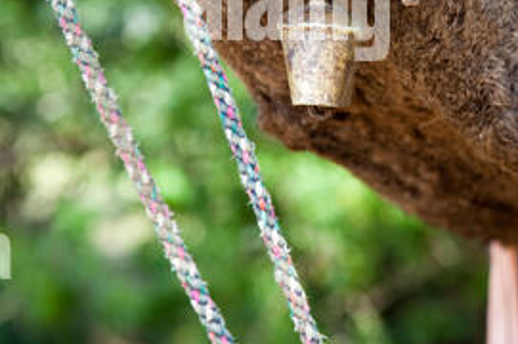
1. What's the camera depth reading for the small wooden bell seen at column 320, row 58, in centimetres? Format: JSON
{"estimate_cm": 92.0}
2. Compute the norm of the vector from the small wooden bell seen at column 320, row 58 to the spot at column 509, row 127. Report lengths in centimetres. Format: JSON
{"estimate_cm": 17.8}
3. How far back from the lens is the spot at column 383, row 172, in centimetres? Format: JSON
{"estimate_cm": 116.0}
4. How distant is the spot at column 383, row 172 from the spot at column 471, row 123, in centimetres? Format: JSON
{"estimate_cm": 15.0}
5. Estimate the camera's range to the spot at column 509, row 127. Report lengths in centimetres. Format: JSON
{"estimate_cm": 102.5}
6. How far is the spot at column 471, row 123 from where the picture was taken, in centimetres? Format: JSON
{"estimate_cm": 102.7}
